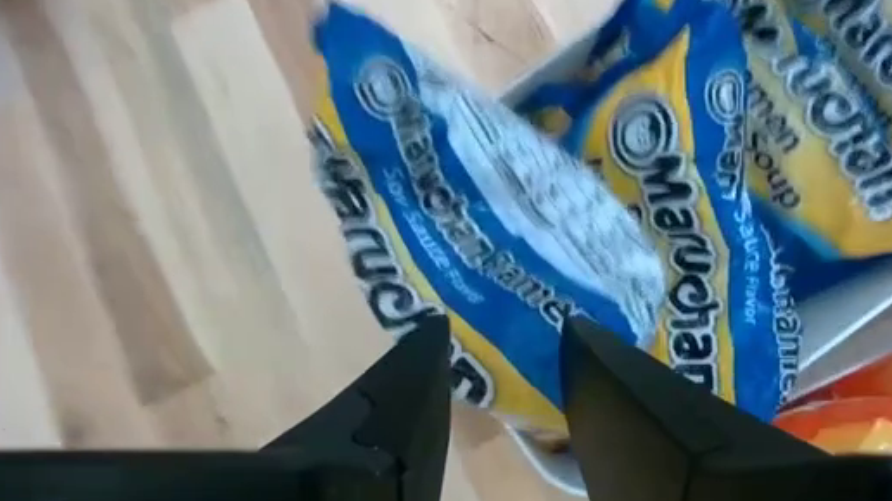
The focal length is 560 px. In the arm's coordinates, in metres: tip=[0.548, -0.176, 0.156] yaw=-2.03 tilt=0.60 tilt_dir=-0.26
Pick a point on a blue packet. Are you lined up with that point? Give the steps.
Blue packet: pixel (490, 284)
Spot straight below the gripper: (514, 346)
Error right in the image ≈ -0.006 m
Error up in the image ≈ 0.015 m
Image right, in the arm's axes = (cos(yaw), sin(yaw)) = (cos(-2.03), sin(-2.03)) = (-0.443, -0.896)
Image up, in the arm's axes = (-sin(yaw), cos(yaw)) = (0.896, -0.443)
Move = error right × image right + error up × image up = -0.006 × (-0.443, -0.896) + 0.015 × (0.896, -0.443) = (0.016, -0.001) m
Goal = tip + move = (0.548, -0.176) + (0.016, -0.001) = (0.564, -0.177) m
Distance to move = √(0.016² + (-0.001)²) = 0.016 m
Lined up (within 0.02 m)? 0.016 < 0.02, so yes
